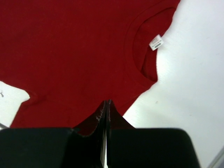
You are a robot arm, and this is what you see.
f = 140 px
width of the small white label at (156,42) in scene: 1.9 centimetres.
max dimension of the small white label at (156,42): 2.7 centimetres.
the small white label at (156,42) observed depth: 27.9 centimetres.
